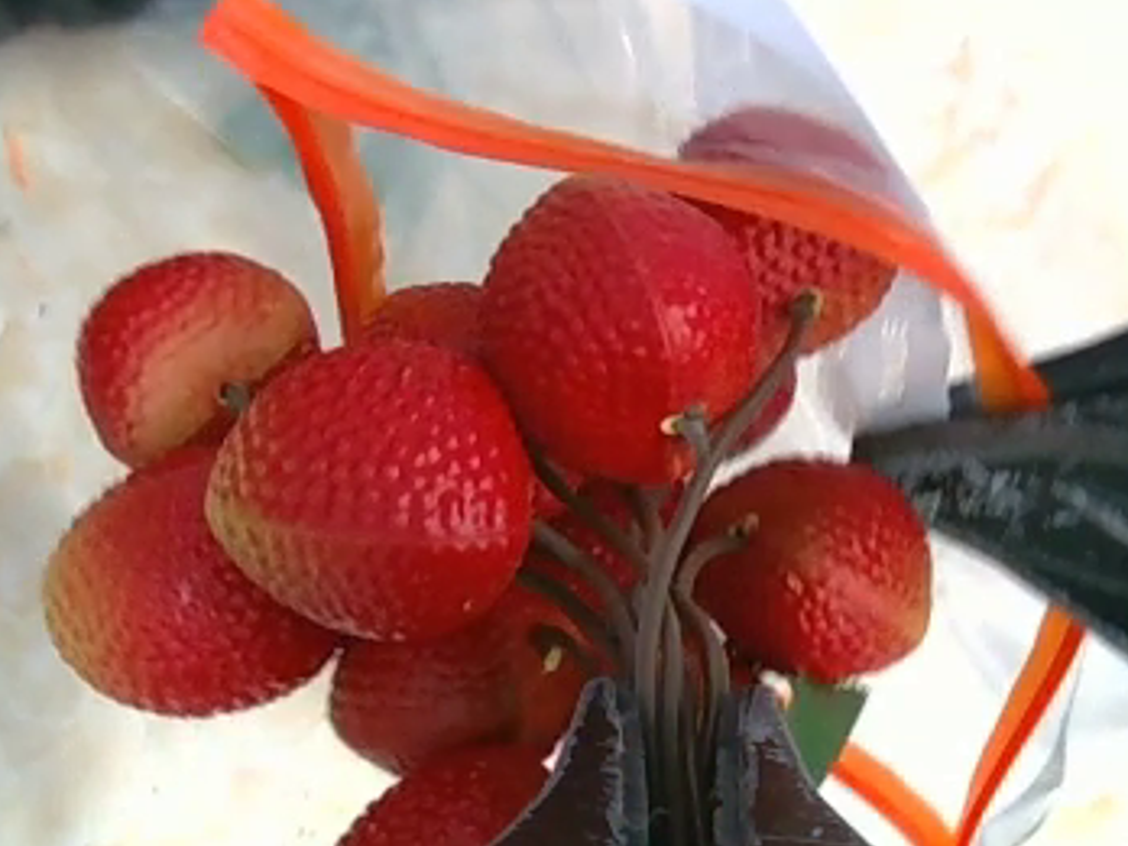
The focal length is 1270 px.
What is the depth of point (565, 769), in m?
0.11
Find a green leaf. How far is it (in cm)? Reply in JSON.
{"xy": [824, 714], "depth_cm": 19.0}
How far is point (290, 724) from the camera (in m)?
0.34
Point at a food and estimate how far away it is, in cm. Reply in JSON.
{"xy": [157, 617], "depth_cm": 15.4}
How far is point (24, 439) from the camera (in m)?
0.32
